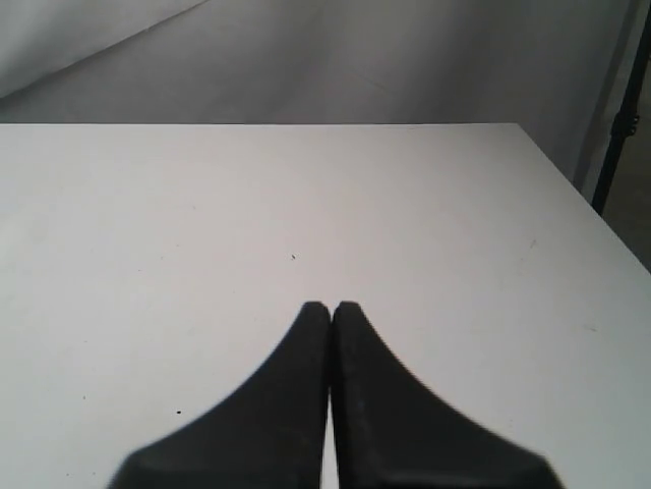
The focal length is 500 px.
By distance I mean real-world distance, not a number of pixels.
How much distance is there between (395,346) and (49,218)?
1.162 ft

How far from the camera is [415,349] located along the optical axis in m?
0.367

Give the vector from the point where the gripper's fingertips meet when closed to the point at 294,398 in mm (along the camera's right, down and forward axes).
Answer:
(-6, -8, -47)

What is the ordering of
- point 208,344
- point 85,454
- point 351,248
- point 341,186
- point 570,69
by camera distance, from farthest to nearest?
point 570,69 > point 341,186 > point 351,248 > point 208,344 > point 85,454

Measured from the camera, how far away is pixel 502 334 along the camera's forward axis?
38.3cm

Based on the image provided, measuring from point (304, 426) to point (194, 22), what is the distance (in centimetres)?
87.4

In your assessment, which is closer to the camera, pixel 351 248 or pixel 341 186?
pixel 351 248

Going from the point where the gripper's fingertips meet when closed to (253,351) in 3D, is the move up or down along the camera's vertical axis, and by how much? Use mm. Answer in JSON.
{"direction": "down", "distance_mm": 59}

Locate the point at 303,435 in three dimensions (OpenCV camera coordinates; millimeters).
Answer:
(-3, 26, 62)

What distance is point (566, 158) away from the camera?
977 mm

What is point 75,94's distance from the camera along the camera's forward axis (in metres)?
0.904

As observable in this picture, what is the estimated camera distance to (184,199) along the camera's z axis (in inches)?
20.80

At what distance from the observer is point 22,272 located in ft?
1.392

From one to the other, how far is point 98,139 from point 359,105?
0.461 metres

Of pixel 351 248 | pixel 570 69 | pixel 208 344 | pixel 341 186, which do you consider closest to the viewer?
pixel 208 344

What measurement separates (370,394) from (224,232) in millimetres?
418

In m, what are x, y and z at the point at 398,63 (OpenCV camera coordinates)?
(0.128, -0.277, 0.872)

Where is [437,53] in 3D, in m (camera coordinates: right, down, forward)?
(0.194, -0.290, 0.862)

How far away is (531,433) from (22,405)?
0.320m

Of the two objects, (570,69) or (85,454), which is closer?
(85,454)

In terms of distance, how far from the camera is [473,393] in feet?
1.108

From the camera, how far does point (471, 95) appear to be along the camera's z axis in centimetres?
90.5

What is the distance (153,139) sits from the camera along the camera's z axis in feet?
2.110

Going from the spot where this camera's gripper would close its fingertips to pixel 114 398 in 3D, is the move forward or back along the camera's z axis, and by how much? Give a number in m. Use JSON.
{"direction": "forward", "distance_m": 0.206}

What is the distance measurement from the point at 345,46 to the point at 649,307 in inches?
24.42

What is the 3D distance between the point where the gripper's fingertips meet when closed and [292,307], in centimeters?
28.3
